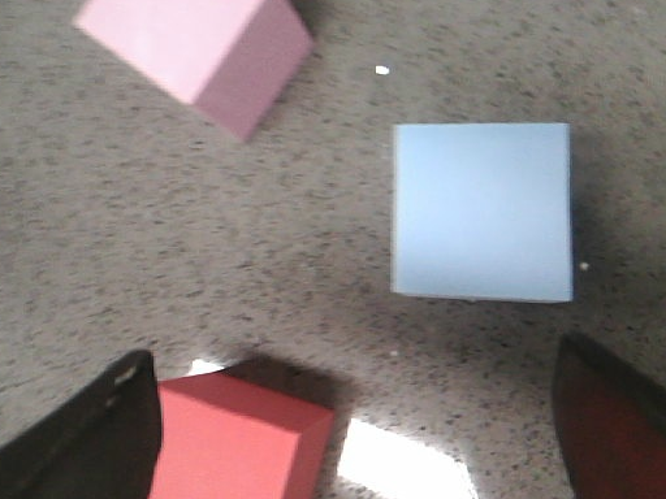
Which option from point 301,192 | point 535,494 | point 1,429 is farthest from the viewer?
point 1,429

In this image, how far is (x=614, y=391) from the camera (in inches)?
3.61

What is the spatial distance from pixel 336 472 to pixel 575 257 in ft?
0.447

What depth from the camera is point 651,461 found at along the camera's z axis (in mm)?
83

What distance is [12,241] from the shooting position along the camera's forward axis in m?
0.325

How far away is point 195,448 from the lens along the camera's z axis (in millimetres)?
232

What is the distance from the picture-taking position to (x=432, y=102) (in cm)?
28.7

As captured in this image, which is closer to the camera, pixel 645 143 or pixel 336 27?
pixel 645 143

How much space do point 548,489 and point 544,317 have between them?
0.068 metres

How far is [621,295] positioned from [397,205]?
4.29 inches

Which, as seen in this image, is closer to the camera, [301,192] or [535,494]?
[535,494]

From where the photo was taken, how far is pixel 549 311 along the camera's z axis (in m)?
0.268

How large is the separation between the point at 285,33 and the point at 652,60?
0.516 feet

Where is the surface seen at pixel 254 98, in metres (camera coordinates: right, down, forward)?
(-0.035, -0.067, 0.283)

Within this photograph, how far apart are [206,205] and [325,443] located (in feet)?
0.397

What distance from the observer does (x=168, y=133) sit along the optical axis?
313 mm

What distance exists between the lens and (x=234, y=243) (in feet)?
0.984

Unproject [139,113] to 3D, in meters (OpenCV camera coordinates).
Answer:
(-0.095, -0.067, 0.317)

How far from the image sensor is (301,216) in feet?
0.966

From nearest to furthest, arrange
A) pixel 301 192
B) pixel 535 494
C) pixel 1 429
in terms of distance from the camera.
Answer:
1. pixel 535 494
2. pixel 301 192
3. pixel 1 429

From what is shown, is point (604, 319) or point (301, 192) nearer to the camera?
point (604, 319)

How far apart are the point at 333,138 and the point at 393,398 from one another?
0.119 meters

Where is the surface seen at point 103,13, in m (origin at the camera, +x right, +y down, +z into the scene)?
(-0.092, -0.095, 0.257)
